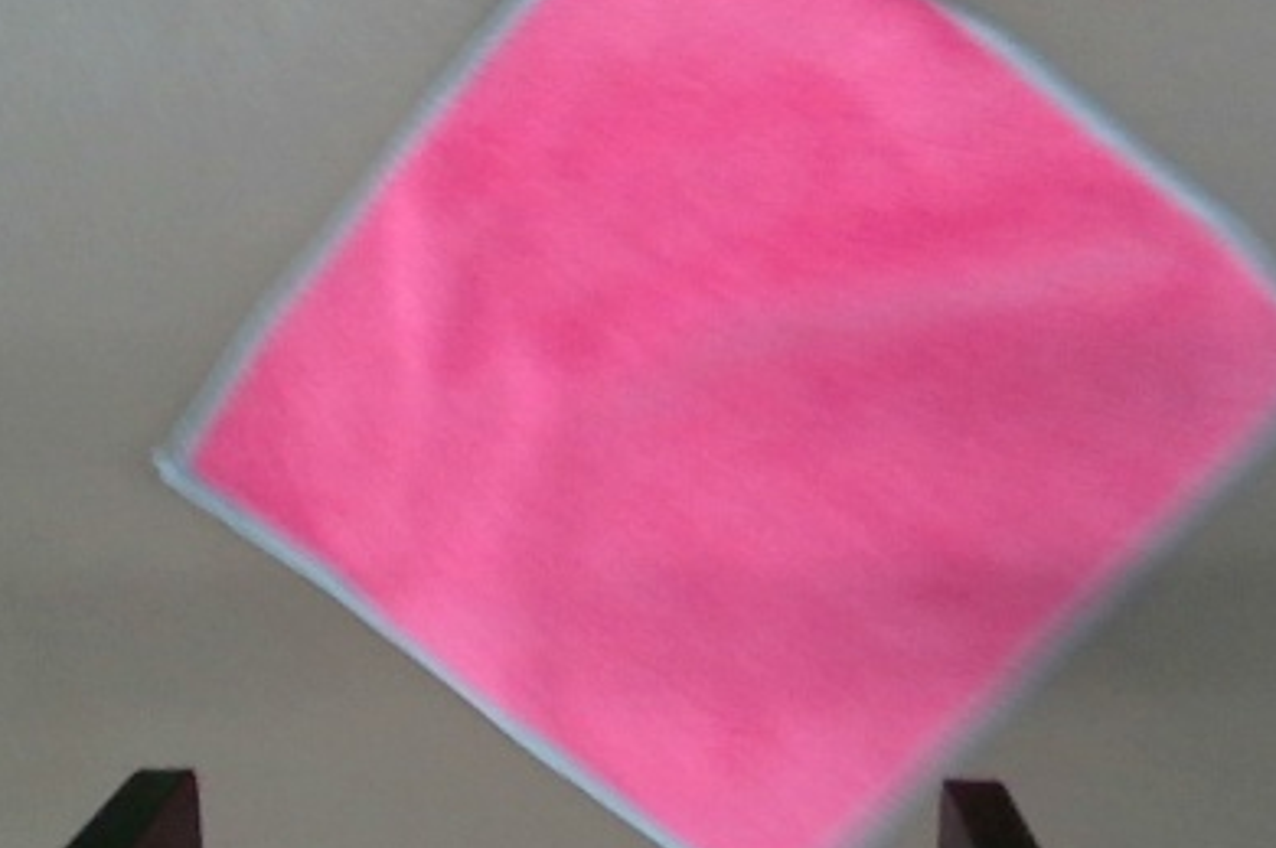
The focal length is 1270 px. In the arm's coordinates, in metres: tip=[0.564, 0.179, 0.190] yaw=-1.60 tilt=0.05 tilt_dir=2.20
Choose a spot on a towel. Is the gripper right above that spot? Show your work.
Towel: at (755, 366)
Where the gripper would land: (647, 457)
Error right in the image ≈ 0.030 m
Error up in the image ≈ 0.026 m
Image right, in the arm's axes = (cos(yaw), sin(yaw)) = (cos(-1.60), sin(-1.60)) = (-0.029, -1.000)
Image up, in the arm's axes = (-sin(yaw), cos(yaw)) = (1.000, -0.029)
Move = error right × image right + error up × image up = 0.030 × (-0.029, -1.000) + 0.026 × (1.000, -0.029) = (0.025, -0.031) m
Goal = tip + move = (0.564, 0.179) + (0.025, -0.031) = (0.589, 0.148) m
Distance to move = √(0.025² + (-0.031)²) = 0.040 m
Lined up (within 0.02 m)? 0.040 ≥ 0.02, so no
